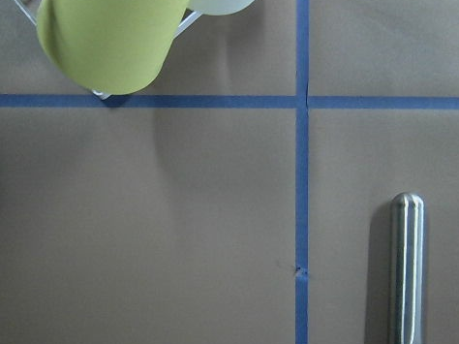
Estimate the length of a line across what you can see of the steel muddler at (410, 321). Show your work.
Real size ≈ 2.8 cm
Opposite edges: (388, 321), (423, 322)
Apparent size = √((423 − 388)² + (322 − 321)²) = 35 px
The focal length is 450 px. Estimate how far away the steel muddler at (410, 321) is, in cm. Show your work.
Depth = focal length × real size / apparent size = 450 × 2.8 / 35 = 36.0 cm
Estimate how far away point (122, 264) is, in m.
0.352
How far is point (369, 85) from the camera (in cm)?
35.4
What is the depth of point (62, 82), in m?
0.344
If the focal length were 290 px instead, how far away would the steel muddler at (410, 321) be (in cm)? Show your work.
Depth = focal length × real size / apparent size = 290 × 2.8 / 35 = 23.2 cm
